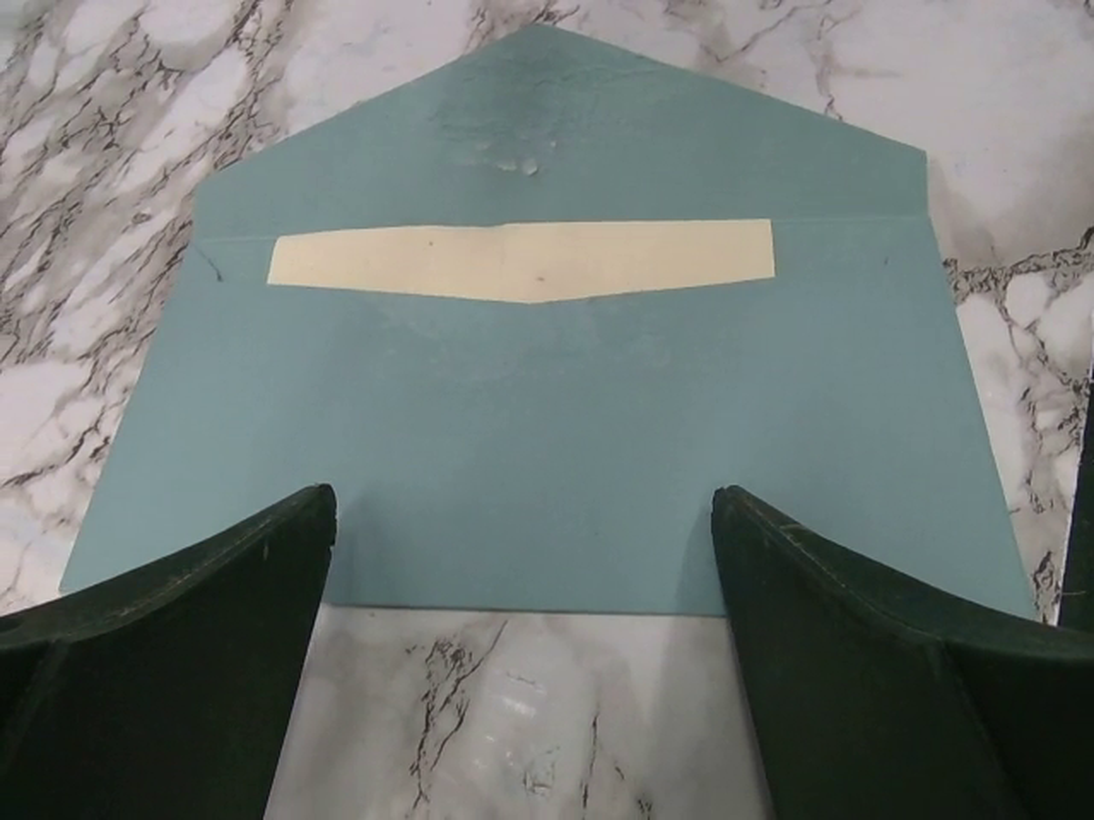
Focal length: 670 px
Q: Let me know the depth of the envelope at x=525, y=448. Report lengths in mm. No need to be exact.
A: 165
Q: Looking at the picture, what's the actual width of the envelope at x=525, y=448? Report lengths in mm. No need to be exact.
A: 220
